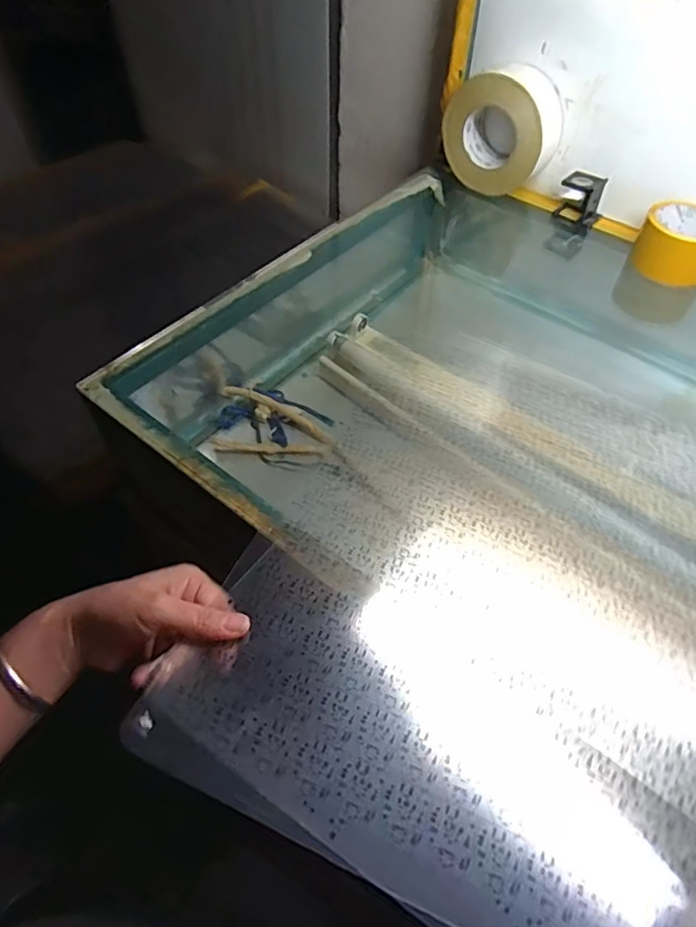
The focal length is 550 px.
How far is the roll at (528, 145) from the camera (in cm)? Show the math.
Opposite edges: (502, 68), (502, 196)
Actual size ≈ 17.1 cm
Size in pixels = 196 - 68 = 128 px
Distance = focal length * actual size / size in pixels = 550 * 17.1 / 128 = 73.5 cm
